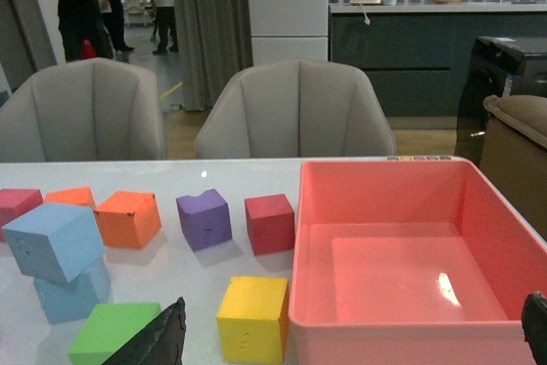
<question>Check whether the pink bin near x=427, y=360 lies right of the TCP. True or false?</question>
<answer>True</answer>
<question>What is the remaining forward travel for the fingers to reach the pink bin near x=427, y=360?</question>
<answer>About 15.1 cm, forward only.</answer>
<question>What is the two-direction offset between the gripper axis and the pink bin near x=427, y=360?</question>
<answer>Move the gripper 9.2 cm to the right and 19.6 cm down.</answer>
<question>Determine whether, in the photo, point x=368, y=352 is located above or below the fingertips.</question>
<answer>In the photo, point x=368, y=352 is below the fingertips.</answer>
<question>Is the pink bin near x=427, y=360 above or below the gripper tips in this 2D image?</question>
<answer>The pink bin near x=427, y=360 appears below the gripper tips in the 2D image.</answer>
